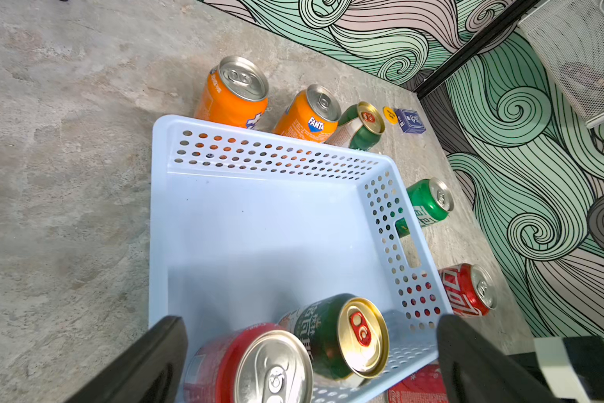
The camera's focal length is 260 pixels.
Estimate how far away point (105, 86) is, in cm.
30.2
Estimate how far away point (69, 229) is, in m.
0.229
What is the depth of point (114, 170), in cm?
26.9
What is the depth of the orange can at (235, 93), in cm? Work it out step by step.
Real size ≈ 6.9 cm
Opposite edges: (225, 123), (248, 60)
Apparent size = sqrt((248 - 225)^2 + (123 - 60)^2) = 67 px
Depth = focal length * real size / apparent size = 260 * 6.9 / 67 = 26.8 cm
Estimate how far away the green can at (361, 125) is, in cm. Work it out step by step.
Real size ≈ 7.1 cm
Opposite edges: (348, 147), (373, 106)
Apparent size = sqrt((373 - 348)^2 + (147 - 106)^2) = 48 px
Depth = focal length * real size / apparent size = 260 * 7.1 / 48 = 38.5 cm
